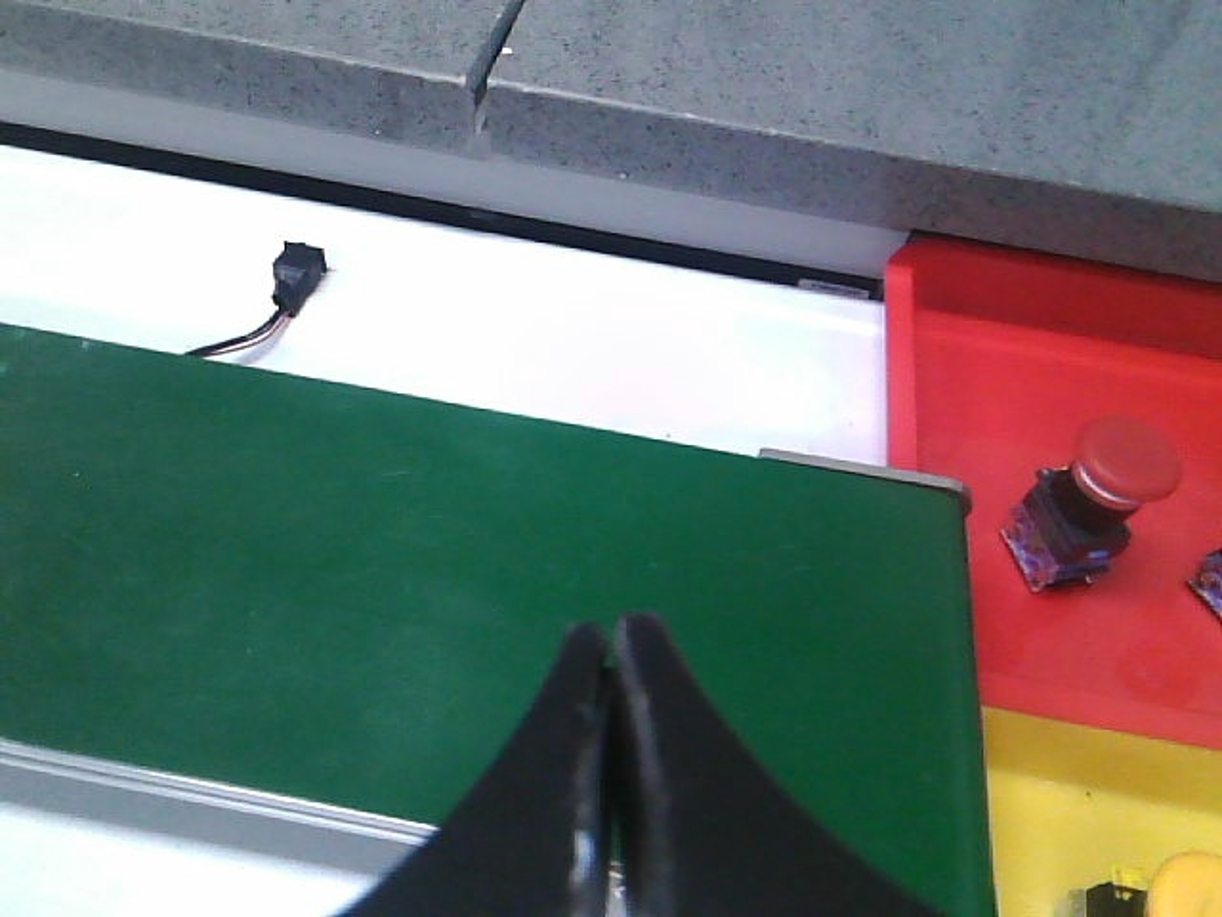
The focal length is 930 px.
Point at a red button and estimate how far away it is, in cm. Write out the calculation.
Pixel: (1127, 467)
Endpoints: (1127, 417), (1127, 509)
Span in pixels = 509 - 417 = 92 px
Physical span ~ 3.6 cm
Depth = focal length * physical span / span in pixels = 930 * 3.6 / 92 = 36.4 cm
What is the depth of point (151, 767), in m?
0.261
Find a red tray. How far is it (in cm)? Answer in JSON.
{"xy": [1012, 344], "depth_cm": 47.5}
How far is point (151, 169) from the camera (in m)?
0.517
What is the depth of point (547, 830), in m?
0.071
